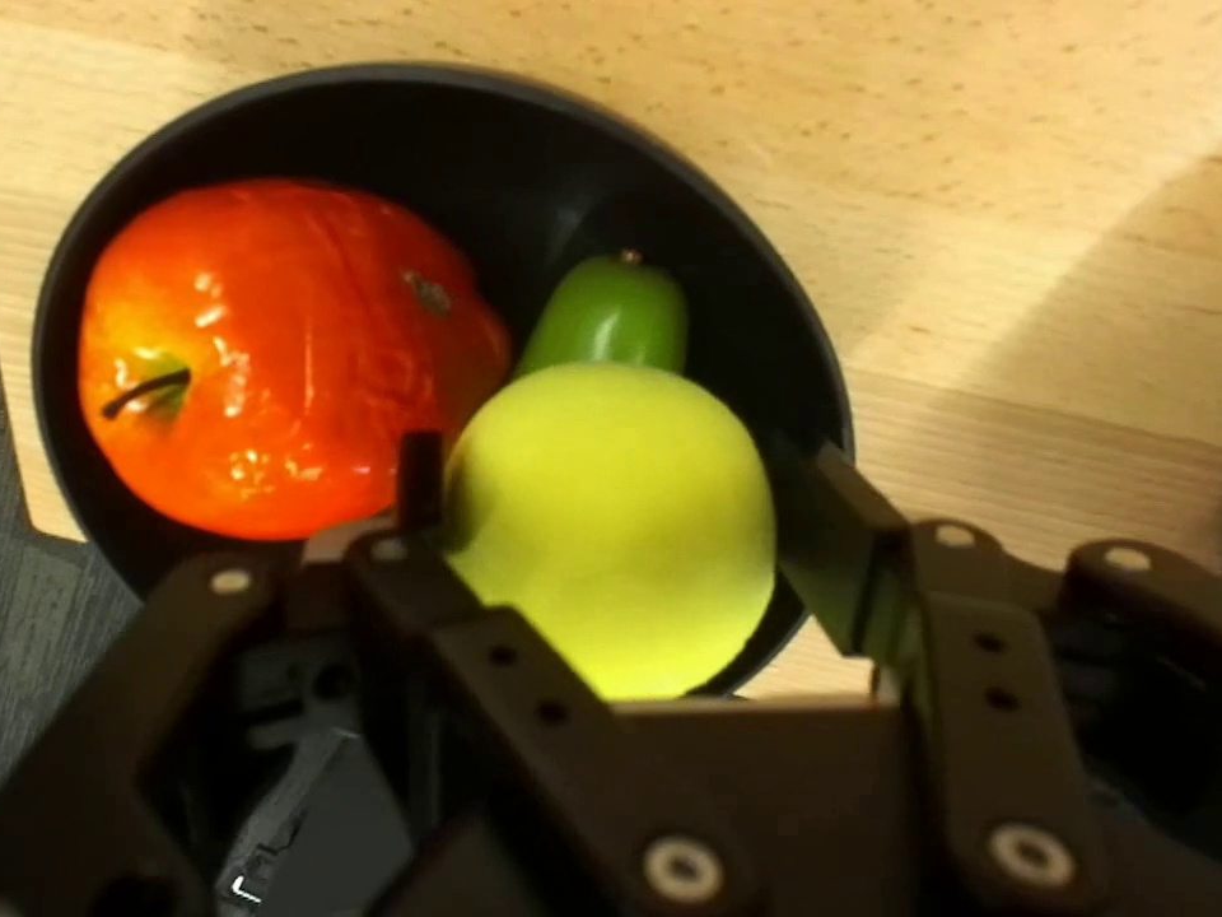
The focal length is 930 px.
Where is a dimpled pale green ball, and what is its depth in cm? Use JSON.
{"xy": [610, 530], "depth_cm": 14.4}
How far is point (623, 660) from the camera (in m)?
0.149
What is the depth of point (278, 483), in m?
0.172
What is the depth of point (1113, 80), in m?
0.186
